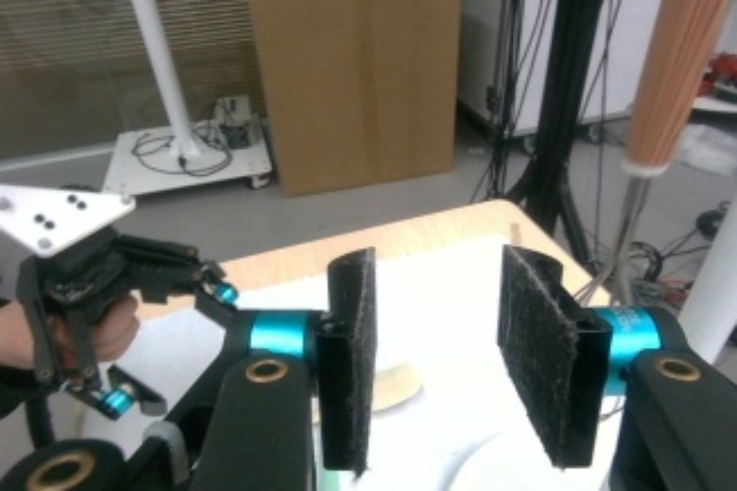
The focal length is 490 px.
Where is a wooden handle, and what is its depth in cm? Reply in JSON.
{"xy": [679, 80], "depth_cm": 15.8}
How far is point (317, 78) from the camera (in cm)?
176.8
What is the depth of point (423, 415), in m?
0.447
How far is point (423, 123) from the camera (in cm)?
200.5
